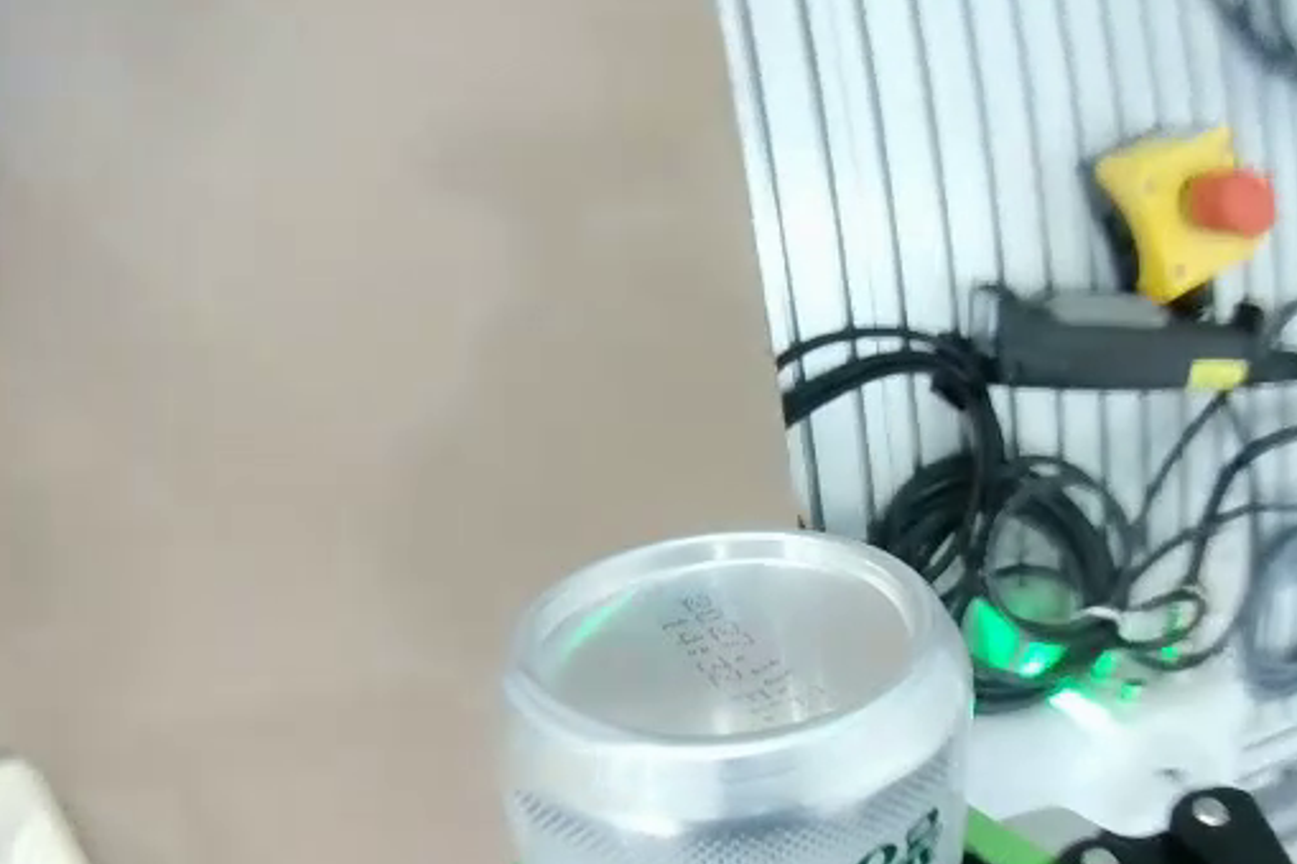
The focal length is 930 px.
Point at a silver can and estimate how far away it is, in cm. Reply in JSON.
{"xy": [740, 740], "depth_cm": 8.4}
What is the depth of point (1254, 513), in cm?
51.6
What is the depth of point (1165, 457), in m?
0.51
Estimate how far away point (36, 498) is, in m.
0.29
